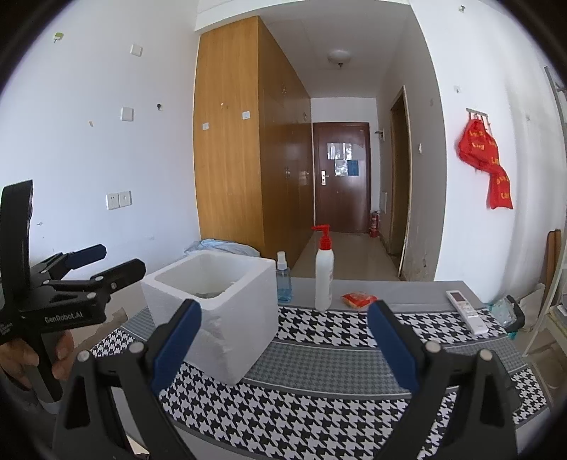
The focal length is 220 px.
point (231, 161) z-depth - 150.2 cm
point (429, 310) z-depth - 42.5 cm
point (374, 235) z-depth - 354.2 cm
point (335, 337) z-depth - 39.4 cm
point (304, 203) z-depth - 305.5 cm
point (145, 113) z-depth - 100.5 cm
